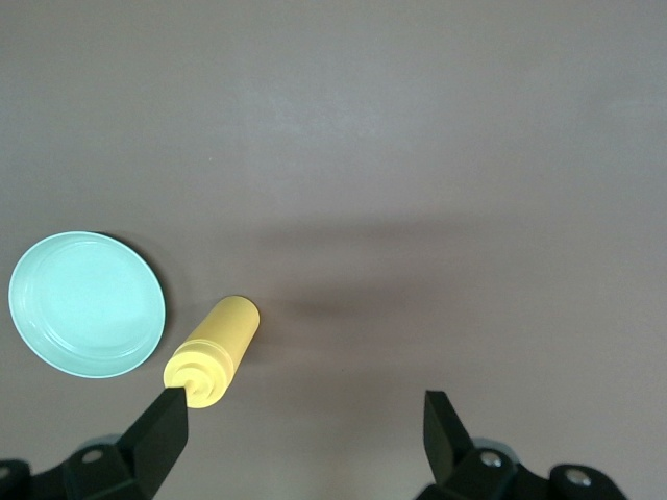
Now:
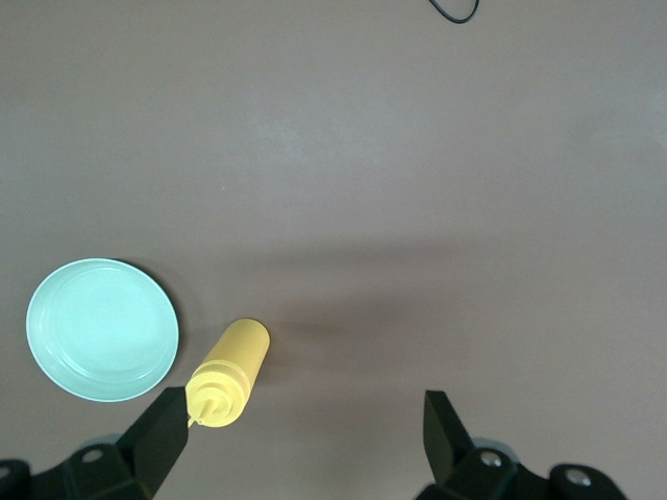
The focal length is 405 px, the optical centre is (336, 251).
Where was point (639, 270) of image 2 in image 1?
[651, 252]
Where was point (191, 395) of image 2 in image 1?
[171, 375]
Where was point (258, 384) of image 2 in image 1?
[246, 363]
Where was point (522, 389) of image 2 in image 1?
[521, 373]
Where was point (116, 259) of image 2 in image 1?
[99, 233]
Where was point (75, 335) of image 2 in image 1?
[60, 310]
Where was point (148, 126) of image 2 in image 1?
[130, 91]
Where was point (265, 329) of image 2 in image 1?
[254, 307]
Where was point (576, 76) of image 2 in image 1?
[594, 38]
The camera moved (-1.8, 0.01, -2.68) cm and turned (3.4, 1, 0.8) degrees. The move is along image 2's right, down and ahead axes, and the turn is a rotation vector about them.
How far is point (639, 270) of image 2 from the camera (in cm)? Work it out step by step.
Same point in image 1: (651, 252)
Lens distortion: small
Without the rotation = (651, 252) rotated by (-3.4, -1, -0.8) degrees = (640, 272)
Parallax in y = 272 - 270 = 2 px, too small to triangulate
Estimated depth ~ 56.1 cm
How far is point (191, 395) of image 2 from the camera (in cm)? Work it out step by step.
Same point in image 1: (171, 375)
Lens distortion: small
Without the rotation = (171, 375) rotated by (-3.4, -1, -0.8) degrees = (161, 405)
Parallax in x = 161 - 191 = -30 px
Pixels from centre = 161 - 336 = -175 px
Depth = (focal length * move right - pixels from centre * move ahead) / parallax = (405 * (-1.8) - (-175) * (-2.68)) / (-30) = (-729 - 469) / (-30) = -1198 / (-30) = 39.9 cm
